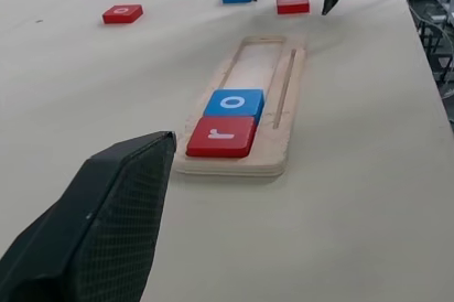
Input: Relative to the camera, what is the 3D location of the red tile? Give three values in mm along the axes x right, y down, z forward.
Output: -33, 7, 211
